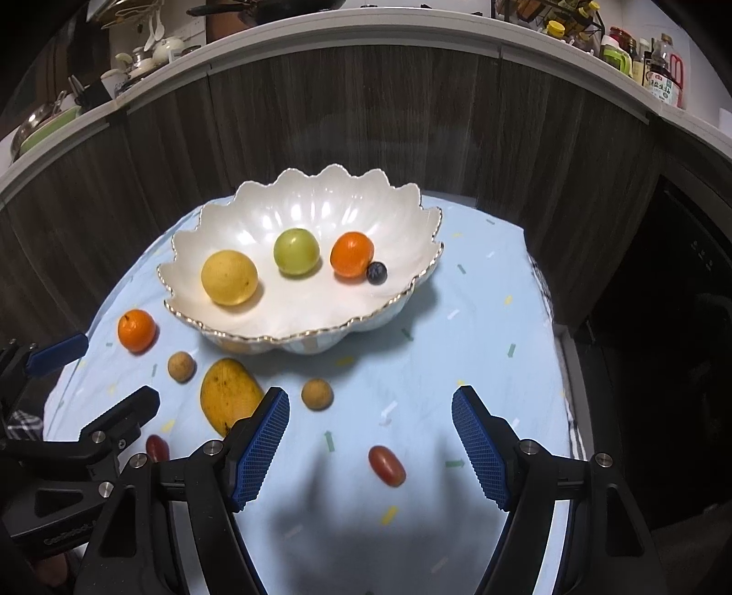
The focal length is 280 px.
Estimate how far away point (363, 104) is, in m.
0.418
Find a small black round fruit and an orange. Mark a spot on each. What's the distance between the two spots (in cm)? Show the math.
Small black round fruit: at (377, 269), depth ≈ 26.8 cm
Orange: at (352, 252), depth ≈ 25.6 cm
Offset in the image plane ≈ 2.8 cm
Depth offset = 26.8 - 25.6 = 1.2 cm
Total distance = √(offset in the image plane² + depth offset²) = √(2.8² + 1.2²) = 3.0 cm
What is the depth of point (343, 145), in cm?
49.0
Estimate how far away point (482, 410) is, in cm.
9.4
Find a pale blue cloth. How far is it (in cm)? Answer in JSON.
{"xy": [316, 533], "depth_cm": 13.7}
